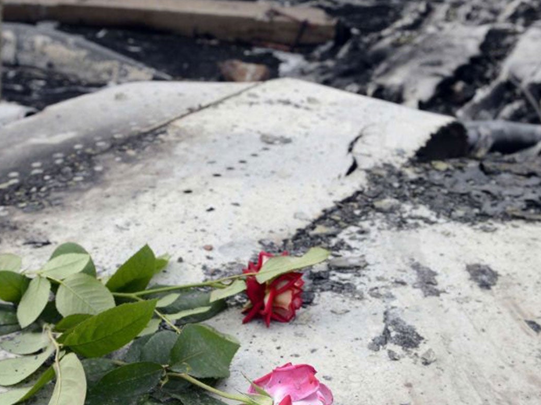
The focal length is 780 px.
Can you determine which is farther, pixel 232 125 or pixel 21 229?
pixel 232 125

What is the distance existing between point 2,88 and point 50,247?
248 cm

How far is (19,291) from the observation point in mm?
1487

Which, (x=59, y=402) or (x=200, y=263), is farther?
(x=200, y=263)

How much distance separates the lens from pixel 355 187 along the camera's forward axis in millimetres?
2129

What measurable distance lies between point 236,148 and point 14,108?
0.96 meters

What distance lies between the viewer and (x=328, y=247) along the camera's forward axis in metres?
1.84

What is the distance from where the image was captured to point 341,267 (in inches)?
69.2

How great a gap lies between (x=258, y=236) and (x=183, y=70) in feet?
8.39

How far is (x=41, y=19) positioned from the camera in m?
4.91

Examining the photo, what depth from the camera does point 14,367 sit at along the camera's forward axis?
133 centimetres

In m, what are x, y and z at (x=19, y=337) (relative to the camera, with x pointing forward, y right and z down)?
(1.44, -0.45, 0.24)

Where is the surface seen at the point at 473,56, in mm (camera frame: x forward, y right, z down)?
(3837, 1021, -738)

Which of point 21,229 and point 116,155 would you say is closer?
point 21,229

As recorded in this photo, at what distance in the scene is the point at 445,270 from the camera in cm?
177

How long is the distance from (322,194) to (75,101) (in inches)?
41.5

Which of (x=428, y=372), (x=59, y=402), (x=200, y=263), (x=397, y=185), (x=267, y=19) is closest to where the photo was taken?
(x=59, y=402)

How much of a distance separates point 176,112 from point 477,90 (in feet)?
5.36

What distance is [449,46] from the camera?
3959mm

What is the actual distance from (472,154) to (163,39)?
2.49 m

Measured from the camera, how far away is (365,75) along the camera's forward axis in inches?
152

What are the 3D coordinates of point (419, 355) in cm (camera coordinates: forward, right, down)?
(146, 28, 29)

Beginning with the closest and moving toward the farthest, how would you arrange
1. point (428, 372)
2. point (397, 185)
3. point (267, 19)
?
point (428, 372), point (397, 185), point (267, 19)
